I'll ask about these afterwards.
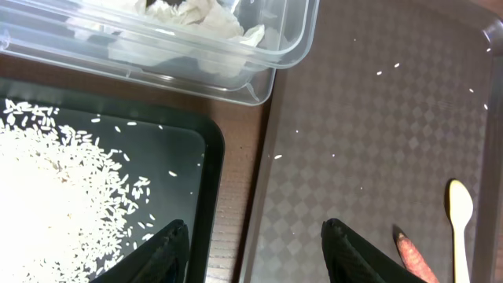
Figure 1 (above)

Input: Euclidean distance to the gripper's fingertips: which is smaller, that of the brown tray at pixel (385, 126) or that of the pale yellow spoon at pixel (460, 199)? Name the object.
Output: the brown tray
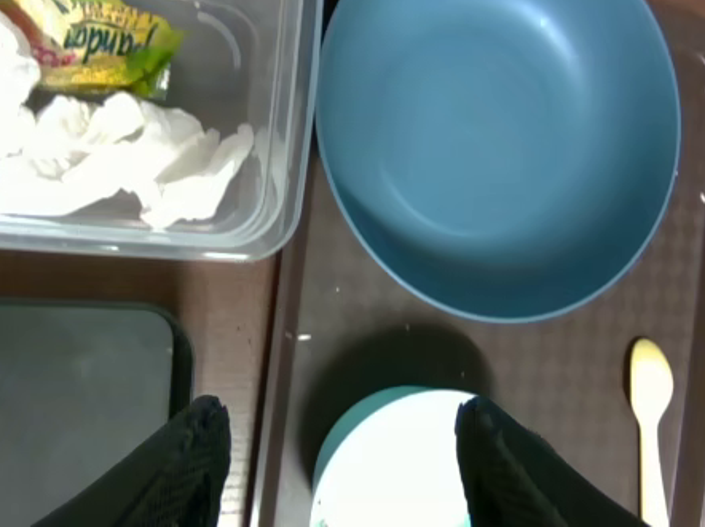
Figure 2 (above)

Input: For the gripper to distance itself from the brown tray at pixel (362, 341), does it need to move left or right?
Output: left
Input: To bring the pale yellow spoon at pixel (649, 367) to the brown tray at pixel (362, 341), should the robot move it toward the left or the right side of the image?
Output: left
